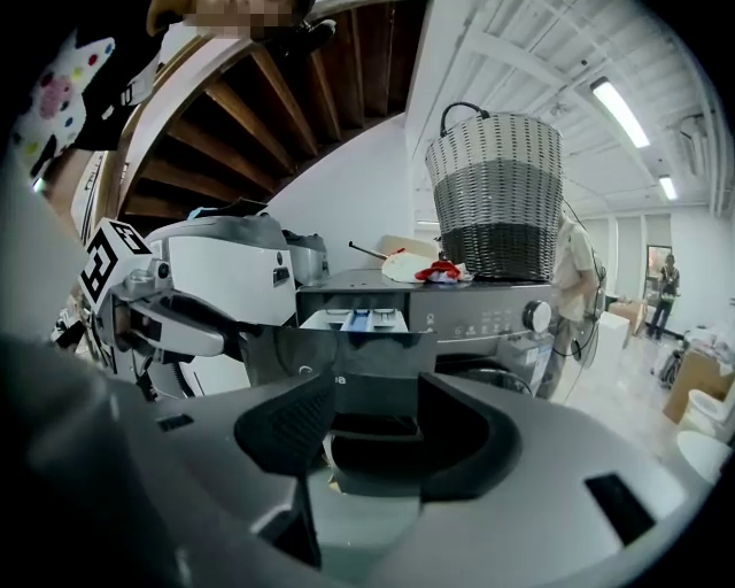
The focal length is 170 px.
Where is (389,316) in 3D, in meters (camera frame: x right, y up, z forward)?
(0.033, -0.049, 0.310)

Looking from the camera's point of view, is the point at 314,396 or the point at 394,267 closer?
the point at 314,396

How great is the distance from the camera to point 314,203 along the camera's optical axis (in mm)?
1571

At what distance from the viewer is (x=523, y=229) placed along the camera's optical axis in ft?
1.024

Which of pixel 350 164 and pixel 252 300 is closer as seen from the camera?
pixel 252 300

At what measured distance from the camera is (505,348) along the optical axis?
0.281 meters

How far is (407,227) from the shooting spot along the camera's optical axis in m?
1.708

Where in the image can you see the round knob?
(538, 317)

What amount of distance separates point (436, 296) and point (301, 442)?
264mm

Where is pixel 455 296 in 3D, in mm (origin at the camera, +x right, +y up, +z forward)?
(142, -13, 275)

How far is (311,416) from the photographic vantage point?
0.225 ft

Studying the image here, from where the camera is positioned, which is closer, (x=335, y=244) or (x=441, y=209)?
(x=441, y=209)

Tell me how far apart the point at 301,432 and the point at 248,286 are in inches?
20.94

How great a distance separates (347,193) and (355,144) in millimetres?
545

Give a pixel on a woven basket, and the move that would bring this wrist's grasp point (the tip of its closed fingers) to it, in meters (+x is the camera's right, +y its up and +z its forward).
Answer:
[501,190], offset (0.307, 0.284, 0.203)

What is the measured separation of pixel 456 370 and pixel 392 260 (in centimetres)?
39.2

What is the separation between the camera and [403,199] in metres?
1.635

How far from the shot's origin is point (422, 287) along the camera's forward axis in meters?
0.288

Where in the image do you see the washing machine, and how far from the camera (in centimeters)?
[505, 334], 28.0 centimeters

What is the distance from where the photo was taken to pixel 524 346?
28.1 centimetres
